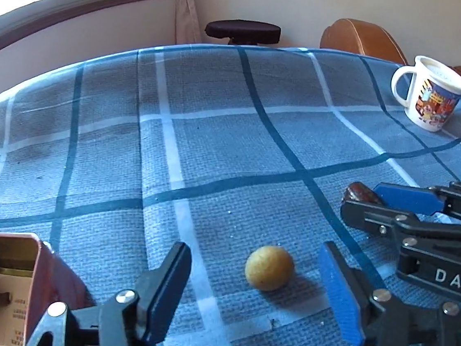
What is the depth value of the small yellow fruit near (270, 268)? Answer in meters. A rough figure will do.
Roughly 0.13 m
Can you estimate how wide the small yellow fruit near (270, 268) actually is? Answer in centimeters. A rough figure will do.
Roughly 3 cm
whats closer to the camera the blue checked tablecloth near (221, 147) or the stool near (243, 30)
The blue checked tablecloth
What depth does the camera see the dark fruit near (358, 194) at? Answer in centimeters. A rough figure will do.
Roughly 17 cm
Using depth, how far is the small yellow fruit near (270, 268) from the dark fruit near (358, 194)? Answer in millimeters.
Roughly 84 mm
